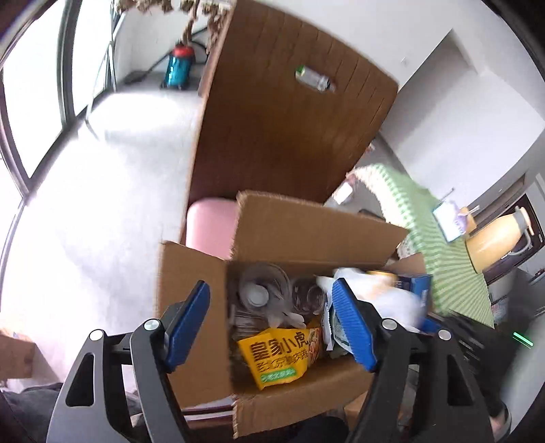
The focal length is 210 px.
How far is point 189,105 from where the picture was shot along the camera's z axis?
58.52 inches

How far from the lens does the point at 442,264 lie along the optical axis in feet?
0.991

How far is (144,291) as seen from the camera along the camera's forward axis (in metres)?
0.742

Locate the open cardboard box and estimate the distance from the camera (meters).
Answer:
(307, 235), 0.244 meters

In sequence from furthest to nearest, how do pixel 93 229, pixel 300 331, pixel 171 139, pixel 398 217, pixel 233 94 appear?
pixel 171 139 > pixel 93 229 > pixel 398 217 > pixel 233 94 > pixel 300 331

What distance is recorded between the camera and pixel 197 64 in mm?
1578

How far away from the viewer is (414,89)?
2446mm

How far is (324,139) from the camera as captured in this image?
416 mm

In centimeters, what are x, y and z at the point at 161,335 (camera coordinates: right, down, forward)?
(-4.2, 4.2, 6.7)

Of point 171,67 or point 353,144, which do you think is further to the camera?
point 171,67

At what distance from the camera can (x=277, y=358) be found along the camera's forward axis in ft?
0.662

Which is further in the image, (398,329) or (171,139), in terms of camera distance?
(171,139)

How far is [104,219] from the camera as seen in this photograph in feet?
2.582

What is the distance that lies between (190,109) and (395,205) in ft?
5.681

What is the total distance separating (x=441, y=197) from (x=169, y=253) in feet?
11.011

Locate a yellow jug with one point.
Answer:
(497, 239)

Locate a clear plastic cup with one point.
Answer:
(261, 290)

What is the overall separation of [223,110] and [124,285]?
80.3cm

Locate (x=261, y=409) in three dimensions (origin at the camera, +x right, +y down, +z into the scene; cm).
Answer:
(-0.9, 19.7, 16.6)

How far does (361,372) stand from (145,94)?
2.189 m
